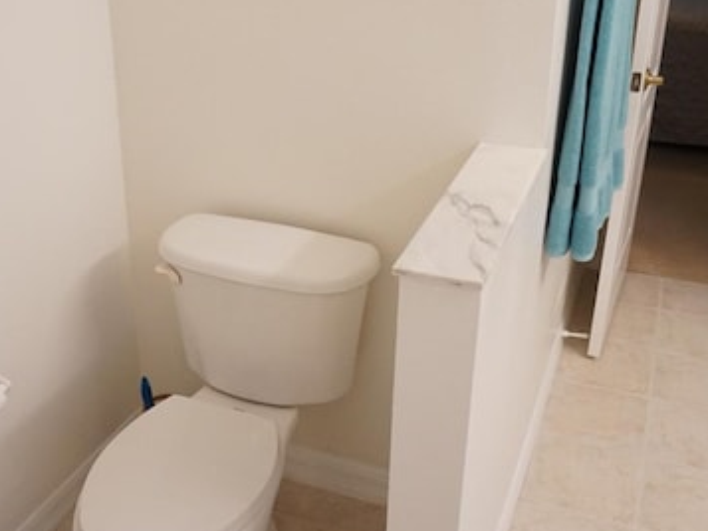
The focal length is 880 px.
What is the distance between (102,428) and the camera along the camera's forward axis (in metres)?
2.15

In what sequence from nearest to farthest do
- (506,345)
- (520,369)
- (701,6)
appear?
(506,345), (520,369), (701,6)

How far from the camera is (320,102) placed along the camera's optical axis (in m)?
1.78

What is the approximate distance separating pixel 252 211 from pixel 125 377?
595 mm

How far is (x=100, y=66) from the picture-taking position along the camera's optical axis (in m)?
1.87

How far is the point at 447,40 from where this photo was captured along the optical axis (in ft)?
5.39

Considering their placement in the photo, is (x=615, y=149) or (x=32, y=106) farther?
(x=615, y=149)

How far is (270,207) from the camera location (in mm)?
1932

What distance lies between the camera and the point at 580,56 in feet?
5.88

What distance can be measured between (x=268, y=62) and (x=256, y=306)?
0.50 meters

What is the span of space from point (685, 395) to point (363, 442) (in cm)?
103

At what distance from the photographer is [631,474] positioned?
89.2 inches

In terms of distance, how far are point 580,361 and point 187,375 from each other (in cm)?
121

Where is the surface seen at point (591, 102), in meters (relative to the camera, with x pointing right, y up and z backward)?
(0.48, 0.34, -1.83)

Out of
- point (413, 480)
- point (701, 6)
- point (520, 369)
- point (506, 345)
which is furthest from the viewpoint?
point (701, 6)

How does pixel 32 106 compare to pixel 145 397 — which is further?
pixel 145 397

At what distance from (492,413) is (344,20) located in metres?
0.79

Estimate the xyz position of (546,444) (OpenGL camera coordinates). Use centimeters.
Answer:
(49, -46, -236)

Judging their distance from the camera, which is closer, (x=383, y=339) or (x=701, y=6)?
(x=383, y=339)

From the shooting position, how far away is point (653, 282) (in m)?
3.22

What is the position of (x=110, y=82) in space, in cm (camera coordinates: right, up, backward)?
(-54, 41, -191)

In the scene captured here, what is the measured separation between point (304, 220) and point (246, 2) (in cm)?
48

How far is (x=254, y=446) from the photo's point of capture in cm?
168
